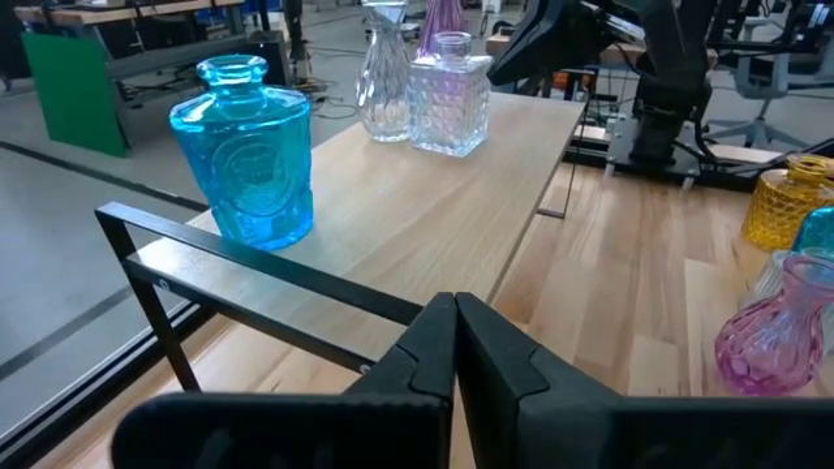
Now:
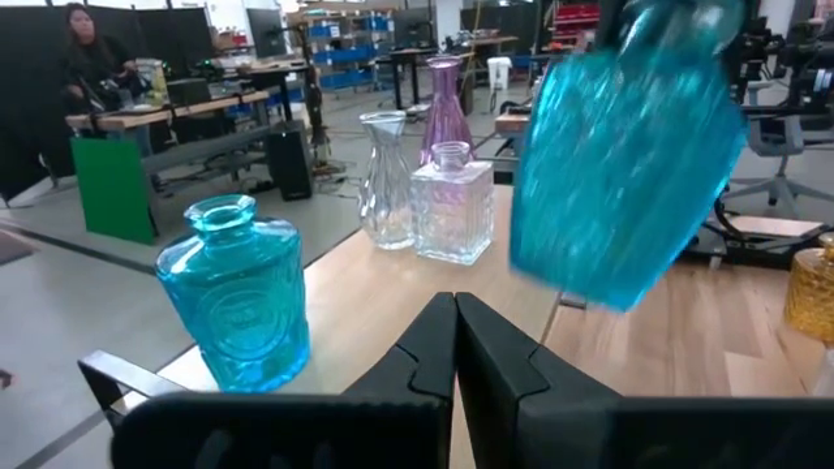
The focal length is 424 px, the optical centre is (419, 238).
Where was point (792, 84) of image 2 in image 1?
[789, 19]
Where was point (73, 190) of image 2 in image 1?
[30, 94]
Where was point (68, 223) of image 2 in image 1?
[27, 130]
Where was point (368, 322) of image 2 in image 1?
[366, 199]
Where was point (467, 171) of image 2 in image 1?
[466, 62]
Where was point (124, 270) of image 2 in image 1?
[95, 181]
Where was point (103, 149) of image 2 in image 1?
[61, 46]
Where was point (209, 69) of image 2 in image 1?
out of view
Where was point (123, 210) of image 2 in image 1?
[88, 118]
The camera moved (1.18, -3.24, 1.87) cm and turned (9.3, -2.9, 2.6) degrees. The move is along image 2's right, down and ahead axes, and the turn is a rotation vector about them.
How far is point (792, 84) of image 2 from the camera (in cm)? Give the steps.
Match in image 1: (789, 19)
Lens distortion: small
With the camera's turn undone = (789, 19) rotated by (-9.3, 2.9, -2.6) degrees = (791, 77)
Parallax in y = 77 - 84 = -7 px, too small to triangulate
Estimated depth ≈ 137.8 cm
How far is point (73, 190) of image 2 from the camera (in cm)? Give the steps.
Match in image 1: (30, 94)
Lens distortion: small
With the camera's turn undone = (30, 94) rotated by (-9.3, 2.9, -2.6) degrees = (77, 187)
Parallax in x = 77 - 73 = 4 px, too small to triangulate
Estimated depth ≈ 404.9 cm
